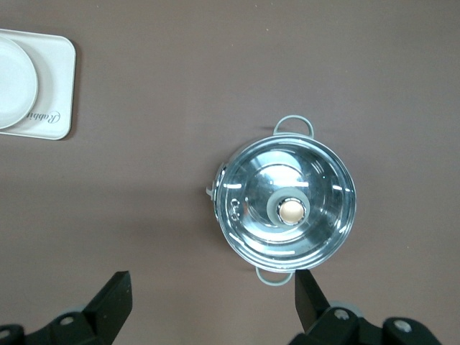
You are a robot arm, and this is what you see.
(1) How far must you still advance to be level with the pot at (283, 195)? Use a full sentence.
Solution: The gripper's remaining advance to be level with the pot is 27.8 centimeters.
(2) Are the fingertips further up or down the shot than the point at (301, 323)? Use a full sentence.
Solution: In the shot, the fingertips appear further up.
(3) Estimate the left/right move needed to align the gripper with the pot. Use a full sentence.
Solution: The side offset from the fingertips to the pot works out to 9.5 centimeters to the right.
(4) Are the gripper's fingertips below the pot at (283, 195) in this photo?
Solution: Yes.
